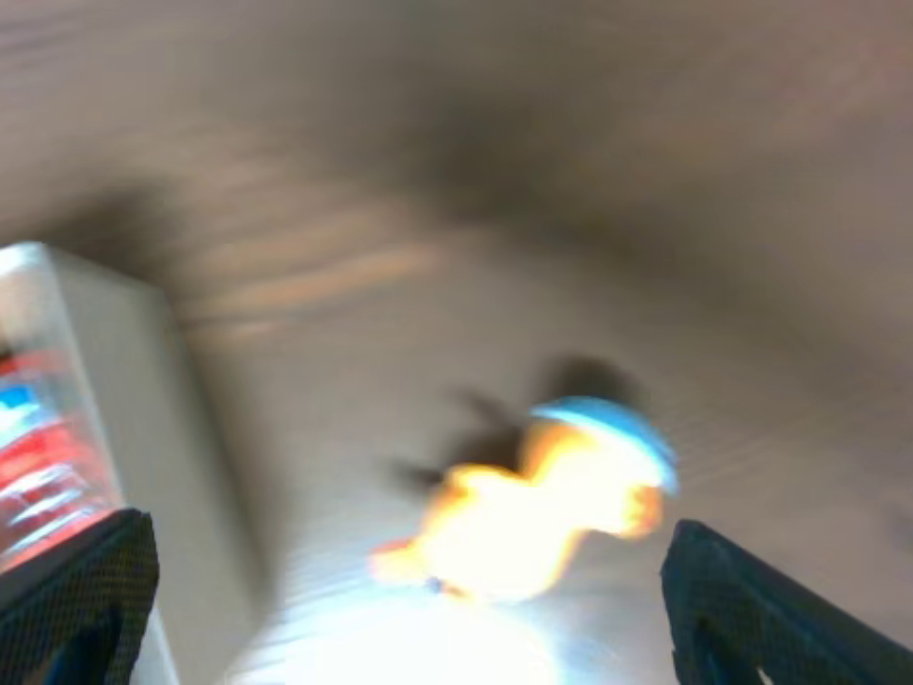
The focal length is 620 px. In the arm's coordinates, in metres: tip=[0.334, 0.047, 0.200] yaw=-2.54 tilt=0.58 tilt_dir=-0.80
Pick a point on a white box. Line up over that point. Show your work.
White box: at (23, 297)
Going straight down, the gripper lands at: (450, 471)
Offset right in the picture ≈ -0.161 m
Offset up in the picture ≈ 0.069 m
Picture right, in the arm's axes = (cos(yaw), sin(yaw)) = (cos(-2.54), sin(-2.54)) = (-0.824, -0.566)
Picture up, in the arm's axes = (-sin(yaw), cos(yaw)) = (0.566, -0.824)
Move = offset right × picture right + offset up × picture up = -0.161 × (-0.824, -0.566) + 0.069 × (0.566, -0.824) = (0.172, 0.034) m
New position = tip + move = (0.334, 0.047) + (0.172, 0.034) = (0.506, 0.081) m
Distance to move = √(0.172² + 0.034²) = 0.175 m
Lined up already (within 0.02 m)? 0.175 ≥ 0.02, so no
